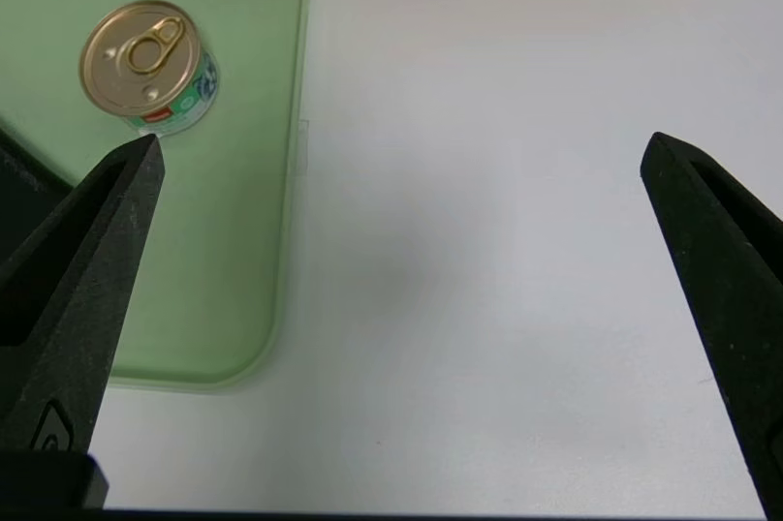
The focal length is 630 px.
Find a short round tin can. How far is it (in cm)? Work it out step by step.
Location: (144, 62)
Edges: (114, 10), (178, 131)
Size in pixels = √((178 − 114)² + (131 − 10)²) = 137 px
Real size ≈ 7.2 cm
Depth = focal length × real size ÷ size in pixels = 630 × 7.2 ÷ 137 = 33.1 cm
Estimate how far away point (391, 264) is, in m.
0.306
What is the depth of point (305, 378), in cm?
29.6
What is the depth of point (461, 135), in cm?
32.2
